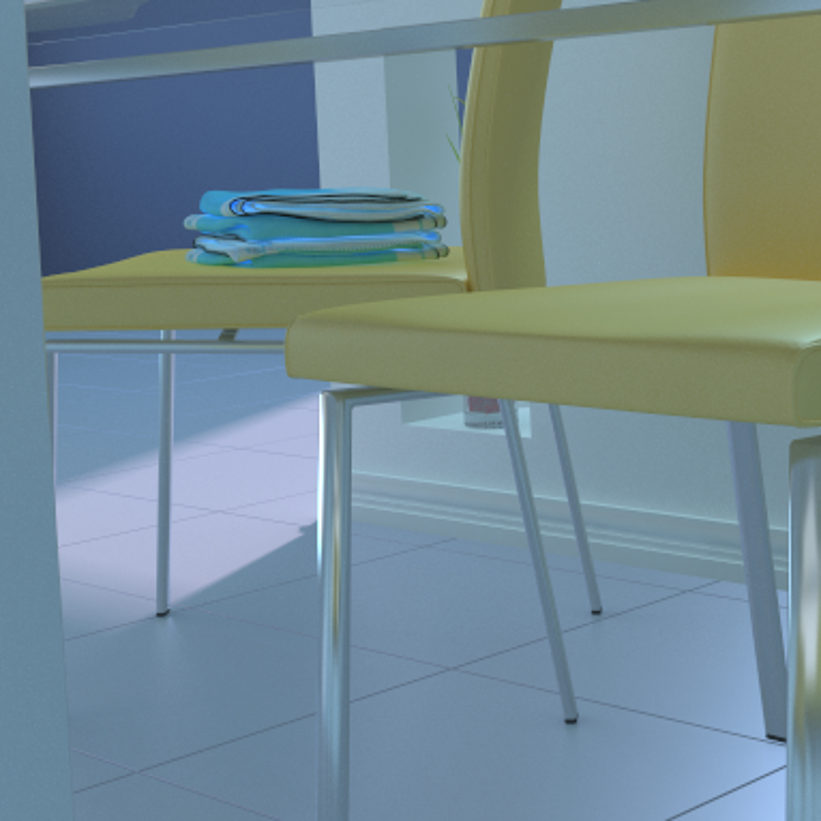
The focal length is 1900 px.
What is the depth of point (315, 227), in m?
1.726
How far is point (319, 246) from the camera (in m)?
1.725
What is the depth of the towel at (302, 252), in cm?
174.3
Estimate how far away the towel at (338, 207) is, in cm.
173.5
